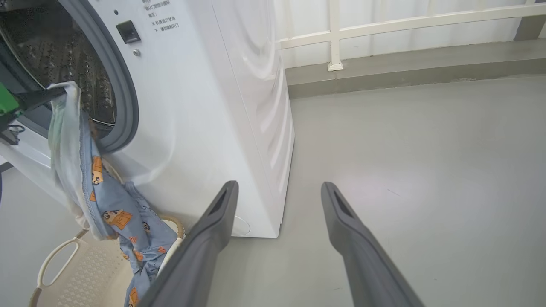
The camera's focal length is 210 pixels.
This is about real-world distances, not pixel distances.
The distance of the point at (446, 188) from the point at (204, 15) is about 60 cm.
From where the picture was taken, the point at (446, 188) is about 49 cm away.
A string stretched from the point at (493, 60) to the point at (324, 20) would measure 69 cm.
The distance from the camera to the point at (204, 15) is 22 cm.
